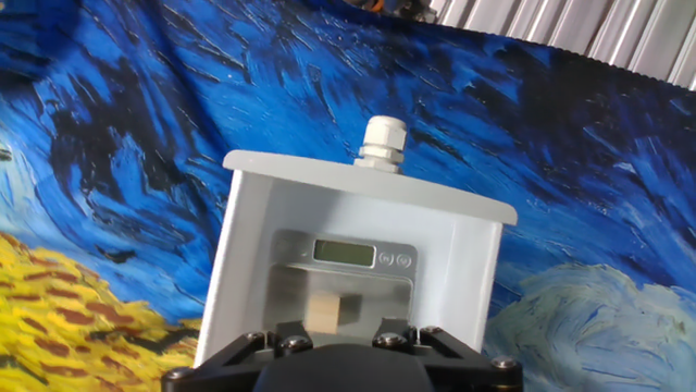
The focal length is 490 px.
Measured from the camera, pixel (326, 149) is 46.4 centimetres away.
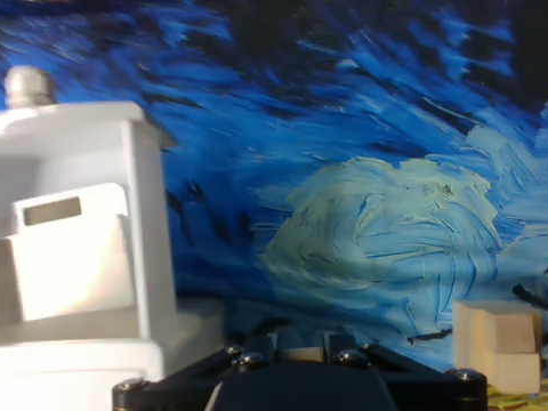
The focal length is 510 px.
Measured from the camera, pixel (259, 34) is 50.6 centimetres away.
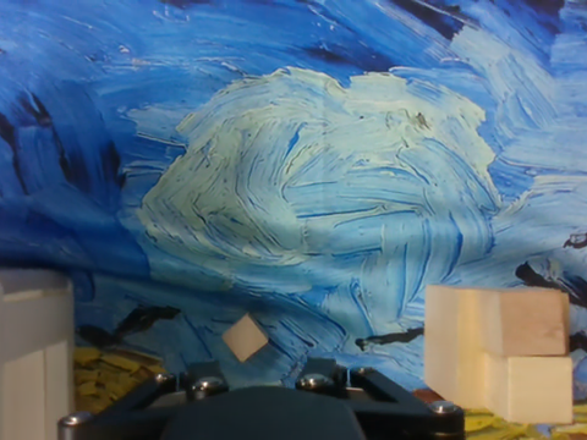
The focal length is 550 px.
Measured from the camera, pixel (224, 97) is 34.9 centimetres away.
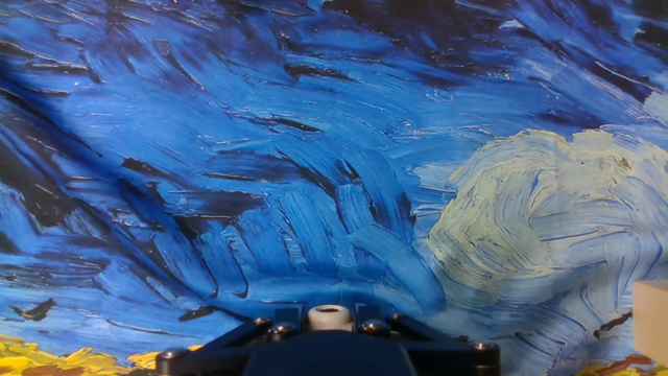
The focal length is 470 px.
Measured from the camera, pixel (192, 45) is 41.3 centimetres away.
